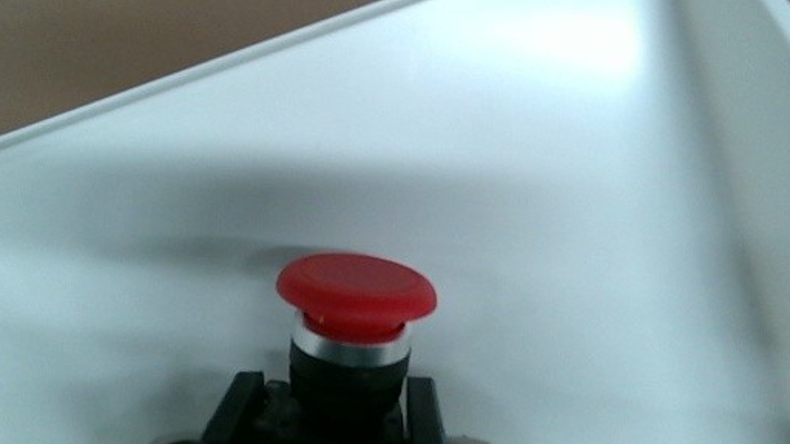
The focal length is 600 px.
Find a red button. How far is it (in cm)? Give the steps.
Pixel: (358, 299)
Opposite edges: (279, 290), (434, 307)
Span in the image = sqrt((434 - 279)**2 + (307 - 290)**2) = 156 px
True span ~ 3.8 cm
Distance from the camera = focal length * true span / span in the image = 600 * 3.8 / 156 = 14.6 cm
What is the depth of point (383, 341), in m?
0.136
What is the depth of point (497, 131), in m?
0.226
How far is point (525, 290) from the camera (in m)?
0.235
